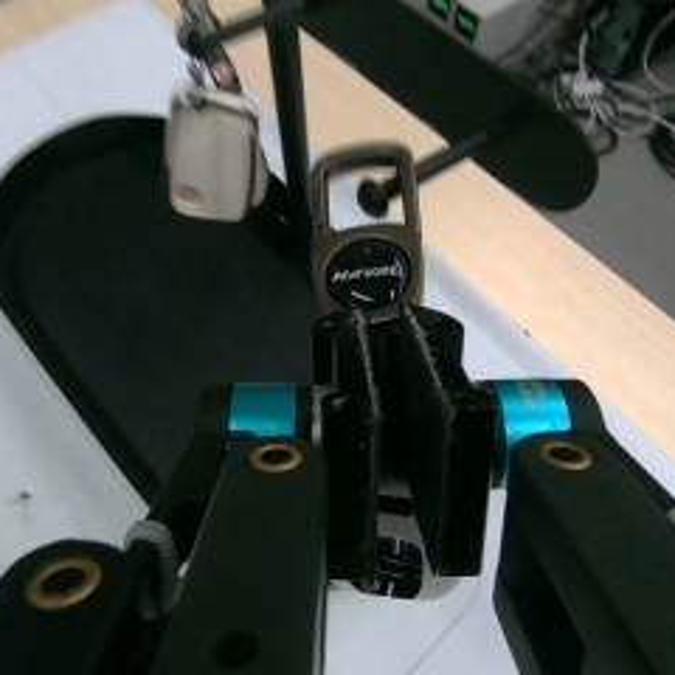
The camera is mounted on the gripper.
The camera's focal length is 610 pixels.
Q: For this image, determine the depth of the key fob at column 215, row 161. Tell me briefly.
A: The depth is 257 millimetres.
Q: The key fob at column 215, row 161: how wide? Tell me briefly.
A: Close to 40 millimetres.
